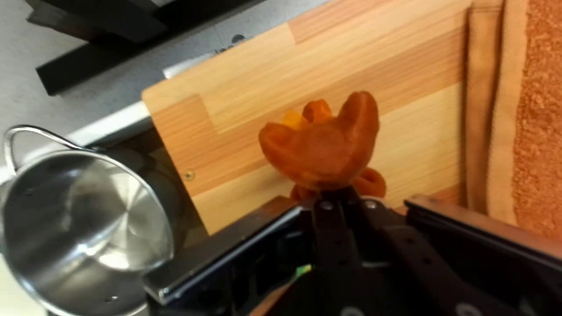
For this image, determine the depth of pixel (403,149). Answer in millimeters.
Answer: ~205 mm
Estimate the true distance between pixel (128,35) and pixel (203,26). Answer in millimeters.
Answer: ~182 mm
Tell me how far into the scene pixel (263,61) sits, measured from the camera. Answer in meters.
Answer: ~0.205 m
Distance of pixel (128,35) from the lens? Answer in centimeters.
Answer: ~65.7 cm
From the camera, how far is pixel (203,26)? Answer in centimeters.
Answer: ~77.5 cm
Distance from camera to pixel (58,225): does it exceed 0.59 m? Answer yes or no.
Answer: no
